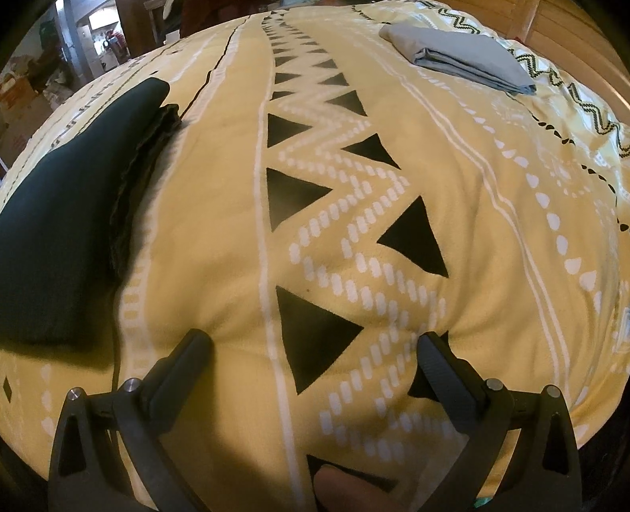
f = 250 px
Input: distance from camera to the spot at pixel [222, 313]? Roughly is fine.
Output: Roughly 10 centimeters
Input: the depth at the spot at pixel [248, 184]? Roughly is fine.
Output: Roughly 13 centimeters
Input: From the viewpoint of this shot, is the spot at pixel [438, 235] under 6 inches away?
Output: Yes
